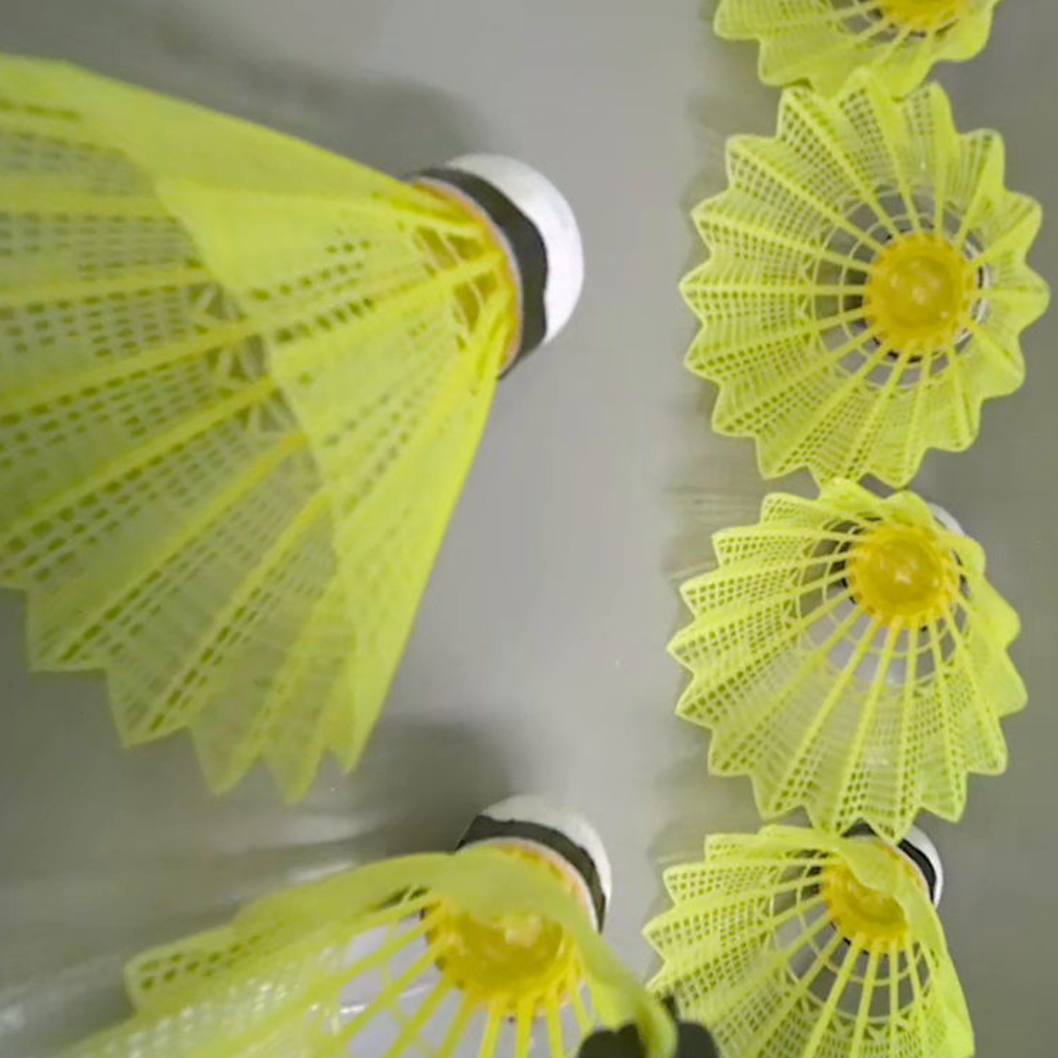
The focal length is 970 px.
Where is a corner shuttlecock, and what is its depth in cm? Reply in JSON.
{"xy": [839, 649], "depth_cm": 21.2}
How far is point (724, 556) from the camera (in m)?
0.18
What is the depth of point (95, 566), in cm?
11.0
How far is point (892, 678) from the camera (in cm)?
20.0
